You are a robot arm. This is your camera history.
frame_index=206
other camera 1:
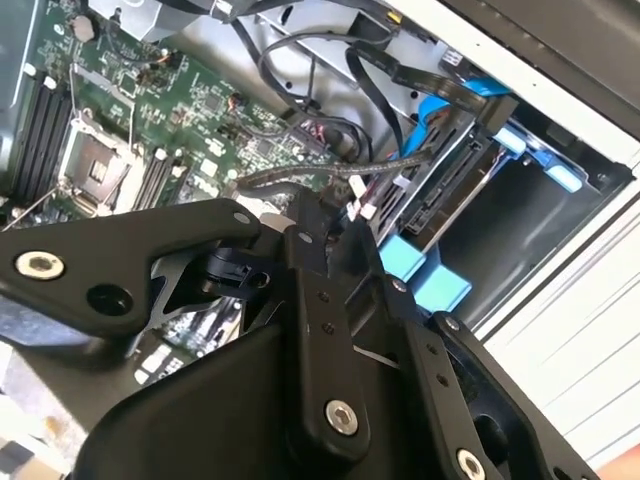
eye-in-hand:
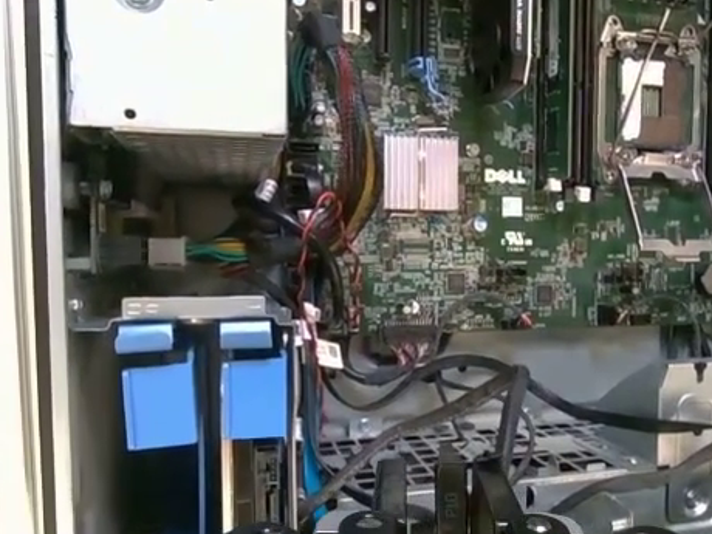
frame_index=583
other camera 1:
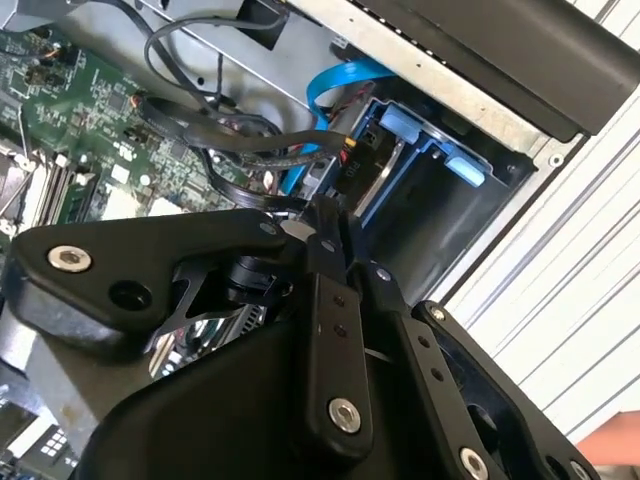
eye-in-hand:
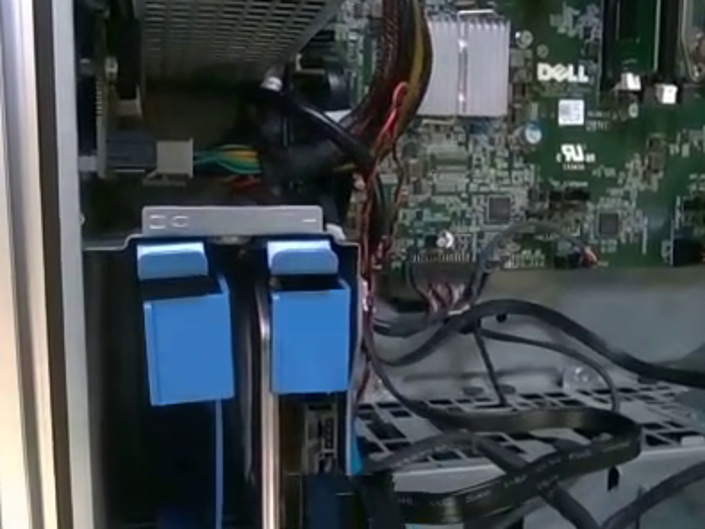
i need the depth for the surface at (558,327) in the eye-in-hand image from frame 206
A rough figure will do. The surface at (558,327) in the eye-in-hand image from frame 206 sits about 376 millimeters away.
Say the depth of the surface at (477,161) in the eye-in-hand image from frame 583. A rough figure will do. The depth is 333 millimeters.
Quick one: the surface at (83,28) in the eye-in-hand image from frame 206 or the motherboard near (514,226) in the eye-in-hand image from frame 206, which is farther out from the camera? The motherboard near (514,226) in the eye-in-hand image from frame 206 is further away.
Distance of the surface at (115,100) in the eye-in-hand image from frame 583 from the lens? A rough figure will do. Around 183 millimeters.
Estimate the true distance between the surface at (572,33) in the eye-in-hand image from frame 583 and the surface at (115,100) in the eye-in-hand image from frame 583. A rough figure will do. Around 237 millimeters, point to point.
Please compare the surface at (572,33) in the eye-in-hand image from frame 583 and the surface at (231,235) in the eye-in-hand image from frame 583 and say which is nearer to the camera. the surface at (231,235) in the eye-in-hand image from frame 583
